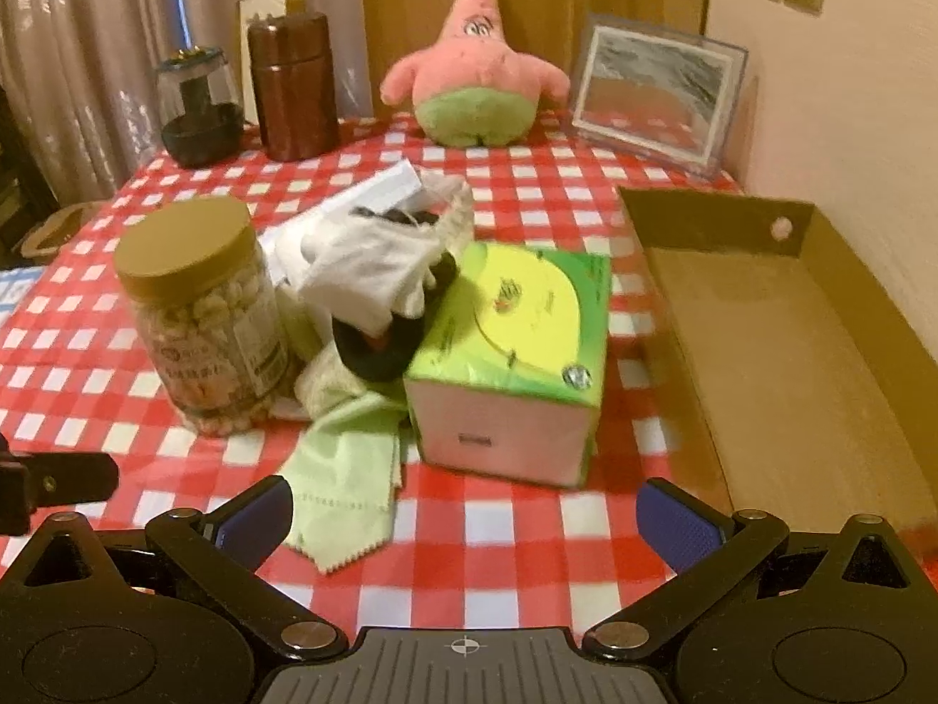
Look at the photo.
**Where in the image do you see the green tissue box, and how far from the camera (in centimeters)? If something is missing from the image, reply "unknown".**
(514,352), 26.8 cm

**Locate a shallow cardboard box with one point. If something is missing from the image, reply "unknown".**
(815,359)

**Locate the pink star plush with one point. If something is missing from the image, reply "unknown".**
(477,73)

